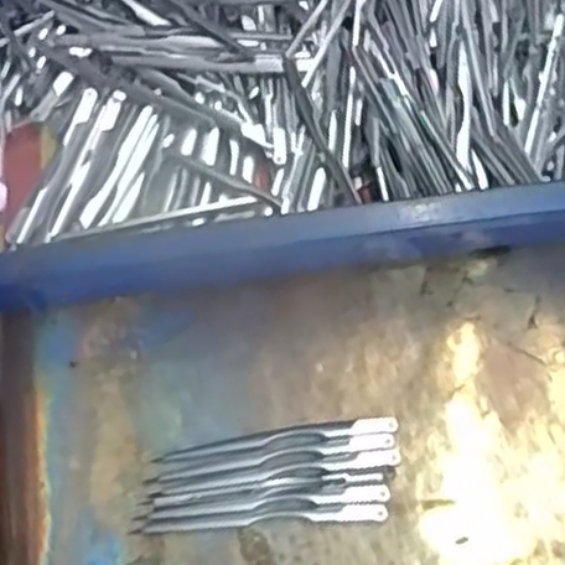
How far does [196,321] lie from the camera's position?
44.2 centimetres

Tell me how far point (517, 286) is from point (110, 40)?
0.776ft

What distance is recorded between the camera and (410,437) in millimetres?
416

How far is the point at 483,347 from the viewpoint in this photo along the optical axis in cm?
42.8

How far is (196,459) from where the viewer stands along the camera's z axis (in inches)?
16.36

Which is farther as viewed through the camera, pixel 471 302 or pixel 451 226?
pixel 471 302

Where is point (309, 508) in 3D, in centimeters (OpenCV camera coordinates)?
(1.1, 9.7, 40.6)

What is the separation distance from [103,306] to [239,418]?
8.6 cm

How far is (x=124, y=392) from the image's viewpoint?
0.428 m

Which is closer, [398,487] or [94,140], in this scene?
[398,487]

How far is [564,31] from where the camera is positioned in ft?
1.447

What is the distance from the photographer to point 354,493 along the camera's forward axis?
0.406 m

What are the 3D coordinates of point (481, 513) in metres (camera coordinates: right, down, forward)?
(0.086, 0.099, 0.405)

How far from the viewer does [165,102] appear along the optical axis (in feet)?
1.499

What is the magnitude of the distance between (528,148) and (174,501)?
0.227 metres

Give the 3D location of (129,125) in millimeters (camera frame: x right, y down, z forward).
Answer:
(-78, -80, 457)

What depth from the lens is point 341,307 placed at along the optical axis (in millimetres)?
440

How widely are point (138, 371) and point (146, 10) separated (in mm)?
186

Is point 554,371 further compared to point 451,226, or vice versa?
point 554,371

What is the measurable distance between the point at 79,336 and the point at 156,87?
130mm

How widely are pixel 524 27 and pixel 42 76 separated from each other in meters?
0.246
